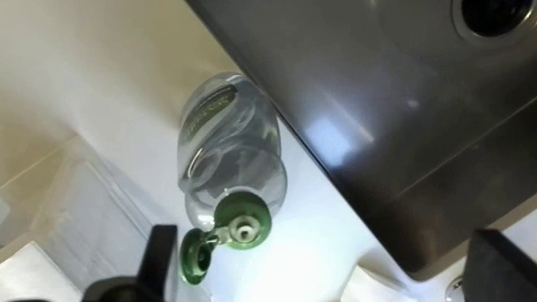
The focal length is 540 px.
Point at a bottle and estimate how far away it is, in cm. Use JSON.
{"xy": [233, 176], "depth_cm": 30.5}
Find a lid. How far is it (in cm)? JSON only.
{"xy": [240, 231], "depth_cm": 27.4}
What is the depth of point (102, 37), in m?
0.446
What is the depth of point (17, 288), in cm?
32.6
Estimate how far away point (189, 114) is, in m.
0.430
